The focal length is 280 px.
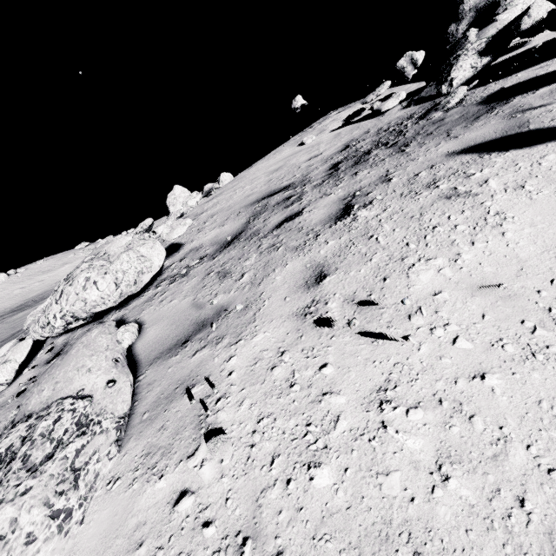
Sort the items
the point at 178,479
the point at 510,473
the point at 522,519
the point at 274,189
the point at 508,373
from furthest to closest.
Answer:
the point at 274,189 > the point at 178,479 > the point at 508,373 > the point at 510,473 > the point at 522,519

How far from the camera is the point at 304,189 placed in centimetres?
540

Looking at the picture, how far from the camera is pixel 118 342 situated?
8.14ft

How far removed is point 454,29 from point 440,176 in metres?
11.2

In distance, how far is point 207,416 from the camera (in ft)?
5.46

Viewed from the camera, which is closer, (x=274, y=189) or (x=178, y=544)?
(x=178, y=544)

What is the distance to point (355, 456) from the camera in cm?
122

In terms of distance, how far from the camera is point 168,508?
1301 millimetres

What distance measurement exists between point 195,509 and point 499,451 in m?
1.29

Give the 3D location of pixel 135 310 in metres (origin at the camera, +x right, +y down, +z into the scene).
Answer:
(-2.12, 0.49, 4.14)

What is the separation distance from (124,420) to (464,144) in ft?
15.4

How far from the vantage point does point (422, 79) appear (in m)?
11.4

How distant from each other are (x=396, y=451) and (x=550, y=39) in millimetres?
9920

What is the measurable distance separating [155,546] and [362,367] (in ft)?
4.11

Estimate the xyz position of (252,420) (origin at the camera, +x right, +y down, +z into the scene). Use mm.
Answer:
(-141, 782, 1531)

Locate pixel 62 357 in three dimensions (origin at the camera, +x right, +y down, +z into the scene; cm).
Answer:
(-192, 71, 247)

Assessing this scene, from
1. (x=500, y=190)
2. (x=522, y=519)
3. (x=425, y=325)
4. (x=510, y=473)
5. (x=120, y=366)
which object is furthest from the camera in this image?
(x=500, y=190)

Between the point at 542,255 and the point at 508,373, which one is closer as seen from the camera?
the point at 508,373

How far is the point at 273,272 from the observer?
2953 mm

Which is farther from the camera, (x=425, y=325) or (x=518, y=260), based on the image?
(x=518, y=260)

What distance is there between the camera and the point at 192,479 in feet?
4.51

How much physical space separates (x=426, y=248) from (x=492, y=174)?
1.23m

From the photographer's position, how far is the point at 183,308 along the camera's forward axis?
10.8 ft
